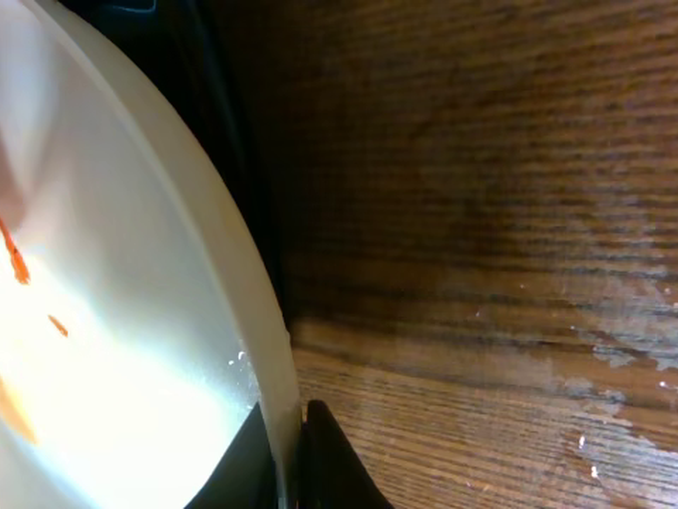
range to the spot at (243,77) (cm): 11.1
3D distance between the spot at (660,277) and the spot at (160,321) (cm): 11.1
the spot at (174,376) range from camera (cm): 12.2
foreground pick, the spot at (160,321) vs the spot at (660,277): spot at (660,277)
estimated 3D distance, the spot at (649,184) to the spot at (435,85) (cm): 4.1
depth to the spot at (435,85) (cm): 9.4
